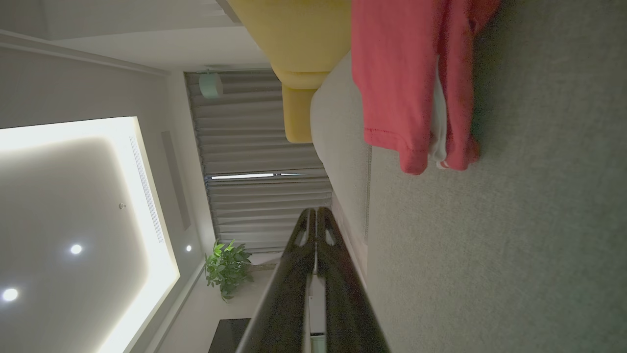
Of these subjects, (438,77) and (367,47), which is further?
(367,47)

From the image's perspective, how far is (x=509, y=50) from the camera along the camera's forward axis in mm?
124

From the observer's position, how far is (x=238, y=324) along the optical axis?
9.255 ft

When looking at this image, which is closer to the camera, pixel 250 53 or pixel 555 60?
pixel 555 60

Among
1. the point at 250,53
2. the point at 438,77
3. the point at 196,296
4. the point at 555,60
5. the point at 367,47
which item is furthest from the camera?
the point at 196,296

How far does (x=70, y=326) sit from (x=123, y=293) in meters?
0.609

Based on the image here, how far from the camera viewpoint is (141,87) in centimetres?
274.0

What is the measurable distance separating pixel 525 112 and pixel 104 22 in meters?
2.229

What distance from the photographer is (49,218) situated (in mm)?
1775

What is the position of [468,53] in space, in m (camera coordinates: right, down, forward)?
(0.080, -0.073, 0.121)

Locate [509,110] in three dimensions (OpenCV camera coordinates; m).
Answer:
(0.105, -0.046, 0.126)

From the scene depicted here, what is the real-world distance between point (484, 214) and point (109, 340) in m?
3.314

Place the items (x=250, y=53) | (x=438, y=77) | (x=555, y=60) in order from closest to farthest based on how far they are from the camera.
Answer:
1. (x=555, y=60)
2. (x=438, y=77)
3. (x=250, y=53)

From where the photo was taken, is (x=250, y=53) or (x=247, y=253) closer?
(x=250, y=53)

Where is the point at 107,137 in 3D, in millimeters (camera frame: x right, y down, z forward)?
(-2064, -585, 2350)

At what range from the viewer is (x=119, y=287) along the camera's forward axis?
2.447 metres

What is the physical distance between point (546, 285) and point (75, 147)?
115.36 inches

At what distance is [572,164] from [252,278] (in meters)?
3.911

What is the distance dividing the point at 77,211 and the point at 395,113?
110.93 inches

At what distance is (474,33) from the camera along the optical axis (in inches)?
4.69

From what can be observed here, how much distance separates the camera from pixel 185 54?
2201 millimetres

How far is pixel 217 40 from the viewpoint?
1.809 m

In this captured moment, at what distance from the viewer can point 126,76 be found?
250.6 centimetres
